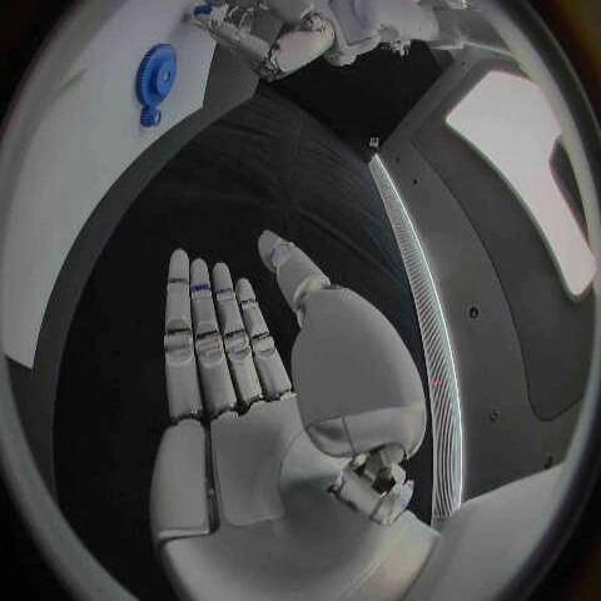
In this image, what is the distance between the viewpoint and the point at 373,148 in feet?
7.819

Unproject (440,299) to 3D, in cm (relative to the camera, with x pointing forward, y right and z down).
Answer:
(119.6, 130.6, -0.1)

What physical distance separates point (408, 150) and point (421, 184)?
0.612 metres

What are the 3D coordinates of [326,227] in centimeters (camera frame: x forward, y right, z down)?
(109.9, 20.7, -39.7)

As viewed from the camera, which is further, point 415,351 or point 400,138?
point 400,138

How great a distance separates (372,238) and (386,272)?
292 millimetres

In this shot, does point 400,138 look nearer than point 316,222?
No

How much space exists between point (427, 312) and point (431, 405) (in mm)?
663

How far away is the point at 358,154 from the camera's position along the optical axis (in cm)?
254.1

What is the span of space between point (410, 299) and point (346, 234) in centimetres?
84.7

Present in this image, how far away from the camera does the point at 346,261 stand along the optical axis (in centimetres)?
108.1

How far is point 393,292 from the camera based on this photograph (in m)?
1.282

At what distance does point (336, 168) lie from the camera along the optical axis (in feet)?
5.387

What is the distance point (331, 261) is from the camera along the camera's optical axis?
3.270ft

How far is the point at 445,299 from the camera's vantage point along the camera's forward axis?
1.146 metres

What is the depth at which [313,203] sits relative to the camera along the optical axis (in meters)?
1.125

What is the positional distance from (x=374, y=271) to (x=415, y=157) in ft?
5.480

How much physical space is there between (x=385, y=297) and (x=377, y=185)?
2025mm

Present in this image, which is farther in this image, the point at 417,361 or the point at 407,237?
the point at 407,237

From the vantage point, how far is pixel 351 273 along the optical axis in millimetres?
1061

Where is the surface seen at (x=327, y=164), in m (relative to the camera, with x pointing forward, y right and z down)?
(1.551, 0.335, -1.147)
